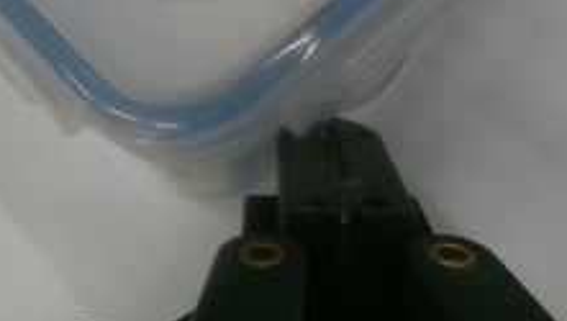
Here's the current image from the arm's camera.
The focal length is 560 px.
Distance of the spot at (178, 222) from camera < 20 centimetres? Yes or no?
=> yes
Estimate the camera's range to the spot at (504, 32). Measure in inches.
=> 5 inches
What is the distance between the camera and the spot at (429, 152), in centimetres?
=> 13 centimetres
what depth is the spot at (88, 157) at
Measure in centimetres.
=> 13 centimetres
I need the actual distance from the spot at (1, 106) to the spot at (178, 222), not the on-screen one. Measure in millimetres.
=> 54 millimetres
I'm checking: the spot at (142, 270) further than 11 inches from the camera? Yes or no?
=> no
